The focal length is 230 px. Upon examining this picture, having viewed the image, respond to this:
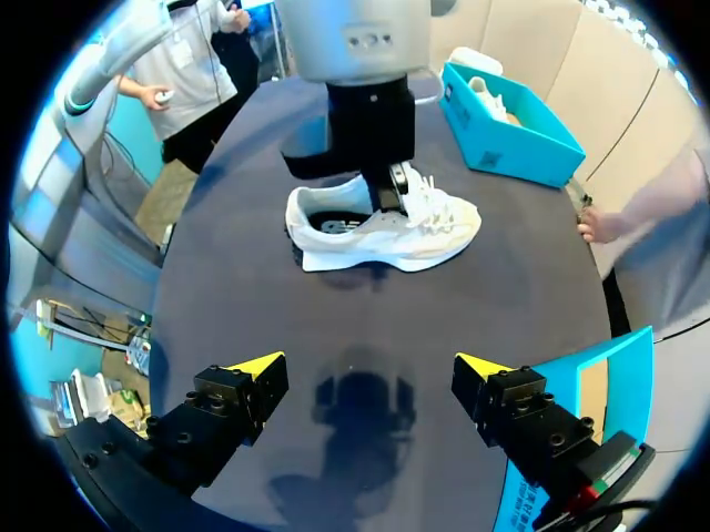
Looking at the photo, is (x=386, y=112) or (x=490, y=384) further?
(x=386, y=112)

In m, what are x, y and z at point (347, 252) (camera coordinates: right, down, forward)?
(-0.031, -0.027, 0.303)

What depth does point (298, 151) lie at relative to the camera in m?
0.166

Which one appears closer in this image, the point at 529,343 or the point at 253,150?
the point at 529,343

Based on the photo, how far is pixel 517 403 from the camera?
61 mm

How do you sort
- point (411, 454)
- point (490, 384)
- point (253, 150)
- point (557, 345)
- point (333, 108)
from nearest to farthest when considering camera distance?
point (490, 384) → point (333, 108) → point (411, 454) → point (557, 345) → point (253, 150)

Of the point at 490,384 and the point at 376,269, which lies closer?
the point at 490,384

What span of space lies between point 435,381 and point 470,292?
146 millimetres

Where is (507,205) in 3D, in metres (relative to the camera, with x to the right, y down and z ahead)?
(0.280, -0.138, 0.408)

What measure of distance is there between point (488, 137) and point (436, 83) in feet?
1.687

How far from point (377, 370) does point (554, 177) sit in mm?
591

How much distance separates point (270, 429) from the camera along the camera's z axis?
0.256 meters

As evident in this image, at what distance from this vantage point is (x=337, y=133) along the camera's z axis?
15.1cm

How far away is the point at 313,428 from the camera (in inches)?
10.30

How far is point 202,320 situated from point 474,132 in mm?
622

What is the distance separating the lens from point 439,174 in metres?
0.429

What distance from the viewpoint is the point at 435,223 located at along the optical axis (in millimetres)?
290

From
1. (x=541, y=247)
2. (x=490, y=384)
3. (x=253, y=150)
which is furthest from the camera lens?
(x=253, y=150)

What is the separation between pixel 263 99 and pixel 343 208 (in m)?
0.648

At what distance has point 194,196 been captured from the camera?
1.331 feet

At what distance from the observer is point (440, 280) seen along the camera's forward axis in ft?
1.132

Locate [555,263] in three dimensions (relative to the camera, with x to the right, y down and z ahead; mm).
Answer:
(370, -19, 364)

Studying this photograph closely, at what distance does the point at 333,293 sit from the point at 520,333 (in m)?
0.306
